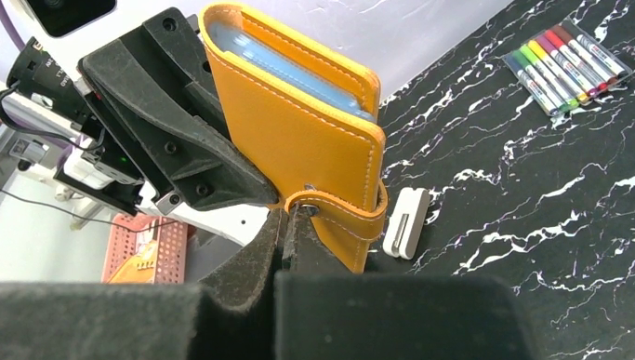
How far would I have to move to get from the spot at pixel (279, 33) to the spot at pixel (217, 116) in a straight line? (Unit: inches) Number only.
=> 3.5
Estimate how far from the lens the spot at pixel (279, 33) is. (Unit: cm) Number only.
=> 13.0
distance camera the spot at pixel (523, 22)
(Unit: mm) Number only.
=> 656
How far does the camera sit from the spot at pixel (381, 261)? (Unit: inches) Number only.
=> 23.7
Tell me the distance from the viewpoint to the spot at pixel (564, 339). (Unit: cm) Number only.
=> 41.9
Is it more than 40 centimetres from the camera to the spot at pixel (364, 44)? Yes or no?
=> yes
